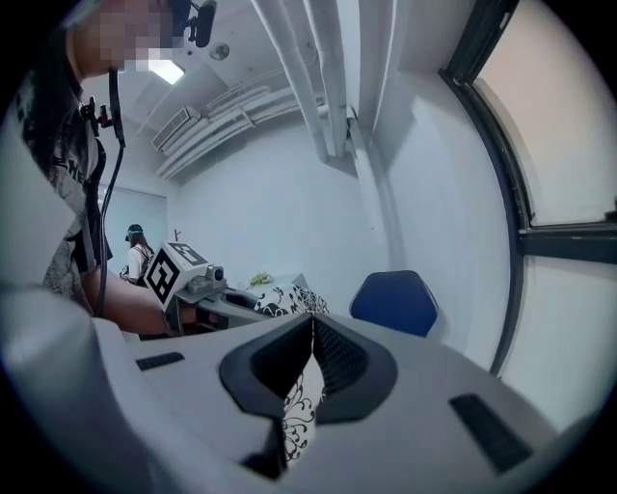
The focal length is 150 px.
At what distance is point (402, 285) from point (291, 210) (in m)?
1.368

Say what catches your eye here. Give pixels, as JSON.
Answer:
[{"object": "person", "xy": [135, 256]}]

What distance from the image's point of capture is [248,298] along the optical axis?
0.679 feet

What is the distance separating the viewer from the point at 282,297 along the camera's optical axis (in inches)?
7.66

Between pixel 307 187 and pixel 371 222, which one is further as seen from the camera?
pixel 307 187

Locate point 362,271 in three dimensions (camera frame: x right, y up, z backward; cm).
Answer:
(57.6, -29.2, -153.2)

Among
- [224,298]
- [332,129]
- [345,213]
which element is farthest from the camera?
[345,213]

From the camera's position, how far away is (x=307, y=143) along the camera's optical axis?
1.607 meters

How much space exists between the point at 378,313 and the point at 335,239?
97.2cm

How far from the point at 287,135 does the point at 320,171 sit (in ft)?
2.387

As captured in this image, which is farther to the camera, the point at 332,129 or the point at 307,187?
the point at 307,187

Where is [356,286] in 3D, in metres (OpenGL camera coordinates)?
(0.511, -0.459, -1.555)

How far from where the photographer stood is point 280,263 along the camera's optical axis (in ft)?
5.674

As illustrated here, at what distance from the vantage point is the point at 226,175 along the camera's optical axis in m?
1.880

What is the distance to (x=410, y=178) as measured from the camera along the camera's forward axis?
2.442 ft

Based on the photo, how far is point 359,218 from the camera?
1.519 m

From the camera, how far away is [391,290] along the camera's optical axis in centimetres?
69.2

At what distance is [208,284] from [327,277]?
59.64 inches
